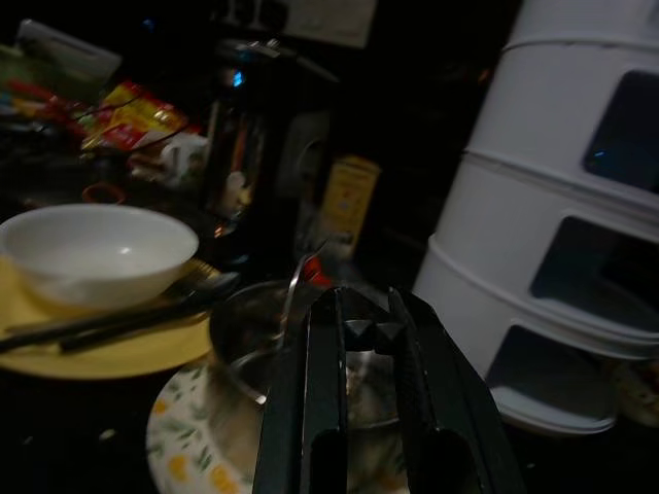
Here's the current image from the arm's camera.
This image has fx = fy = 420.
- depth of the point at (243, 385): 9 inches
- the point at (557, 104) distance from viewpoint: 13 inches
- extra camera distance the point at (278, 28) compared to the point at (542, 328): 15 inches
- 3D dist the point at (243, 385) to the point at (452, 285): 9 inches
- camera depth of the point at (452, 285): 15 inches
- farther of the point at (40, 354) and the point at (467, 301): the point at (467, 301)
